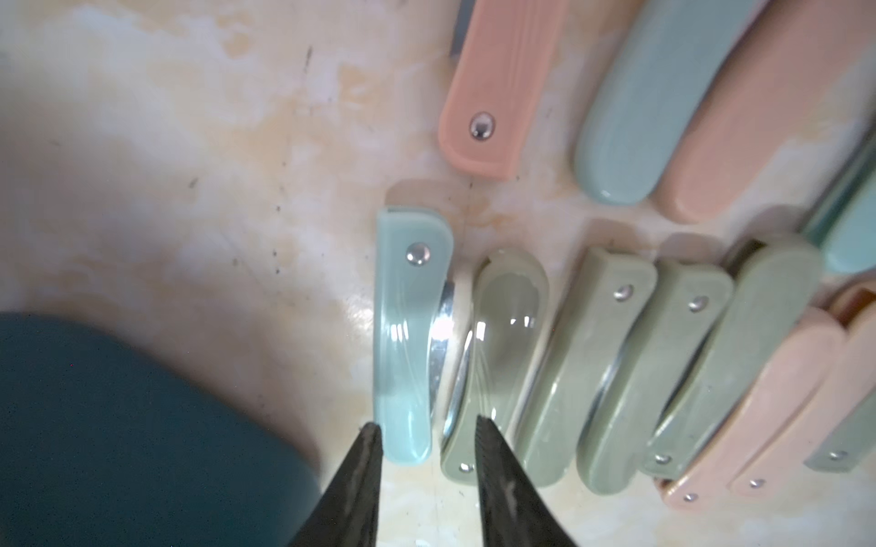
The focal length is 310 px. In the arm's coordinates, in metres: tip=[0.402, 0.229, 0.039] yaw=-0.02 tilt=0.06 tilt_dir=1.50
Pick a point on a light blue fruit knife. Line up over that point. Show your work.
Light blue fruit knife: pixel (409, 332)
Where the gripper would land: (432, 399)
Offset right in the picture ~ -0.008 m
Offset up in the picture ~ 0.028 m
Picture right, in the arm's axes = (cos(yaw), sin(yaw)) = (cos(-0.02), sin(-0.02)) = (1.000, -0.020)
Picture up, in the arm's axes = (-sin(yaw), cos(yaw)) = (0.020, 1.000)
Move = offset right * picture right + offset up * picture up = -0.008 * (1.000, -0.020) + 0.028 * (0.020, 1.000) = (-0.007, 0.028) m
Goal = tip + move = (0.402, 0.229) + (-0.007, 0.028) = (0.395, 0.257) m
Length of the move = sqrt((-0.007)**2 + 0.028**2) = 0.029 m
Lined up before moving (within 0.02 m)? 0.029 >= 0.02, so no
